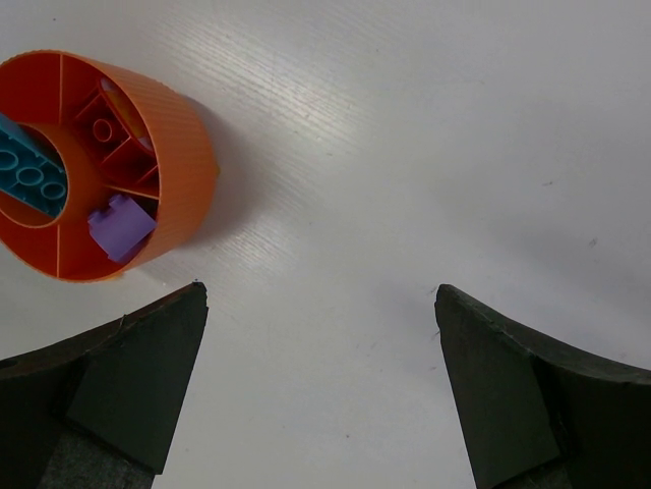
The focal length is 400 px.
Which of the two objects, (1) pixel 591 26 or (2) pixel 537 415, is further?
(1) pixel 591 26

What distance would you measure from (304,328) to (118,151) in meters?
0.195

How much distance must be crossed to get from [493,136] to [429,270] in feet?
0.361

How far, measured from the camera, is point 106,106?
0.235m

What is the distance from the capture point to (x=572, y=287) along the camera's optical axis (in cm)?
29.6

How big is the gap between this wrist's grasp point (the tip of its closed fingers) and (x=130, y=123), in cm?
17.0

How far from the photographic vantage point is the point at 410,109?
29.7cm

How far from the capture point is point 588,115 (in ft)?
0.902

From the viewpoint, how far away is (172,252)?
1.163ft

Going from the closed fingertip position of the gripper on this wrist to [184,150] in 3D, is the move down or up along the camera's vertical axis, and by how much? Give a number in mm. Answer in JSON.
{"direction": "up", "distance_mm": 80}

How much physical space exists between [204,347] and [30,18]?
325mm

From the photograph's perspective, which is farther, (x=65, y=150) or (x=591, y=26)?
(x=591, y=26)

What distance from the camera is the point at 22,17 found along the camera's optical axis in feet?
1.131

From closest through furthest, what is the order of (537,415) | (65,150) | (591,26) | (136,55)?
1. (537,415)
2. (65,150)
3. (591,26)
4. (136,55)

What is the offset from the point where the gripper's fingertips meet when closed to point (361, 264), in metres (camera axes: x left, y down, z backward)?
(-0.028, -0.001, -0.174)

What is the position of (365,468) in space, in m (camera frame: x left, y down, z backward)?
(-0.029, 0.200, -0.354)

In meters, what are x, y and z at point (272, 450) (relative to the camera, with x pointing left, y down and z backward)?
(0.057, 0.193, -0.369)

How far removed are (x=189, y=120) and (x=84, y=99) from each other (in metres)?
0.065

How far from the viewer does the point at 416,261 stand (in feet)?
1.032

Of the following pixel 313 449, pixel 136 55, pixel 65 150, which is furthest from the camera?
pixel 313 449

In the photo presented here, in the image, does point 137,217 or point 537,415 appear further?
point 137,217

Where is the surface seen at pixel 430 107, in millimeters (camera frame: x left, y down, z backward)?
(-72, -99, -294)

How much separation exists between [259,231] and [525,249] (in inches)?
8.22

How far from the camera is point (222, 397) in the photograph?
1.213 ft

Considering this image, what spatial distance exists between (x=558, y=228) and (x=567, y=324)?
0.242 feet

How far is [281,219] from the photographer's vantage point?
0.330 meters

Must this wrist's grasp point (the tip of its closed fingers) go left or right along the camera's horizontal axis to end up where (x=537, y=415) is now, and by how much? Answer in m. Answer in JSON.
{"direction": "right", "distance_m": 0.043}
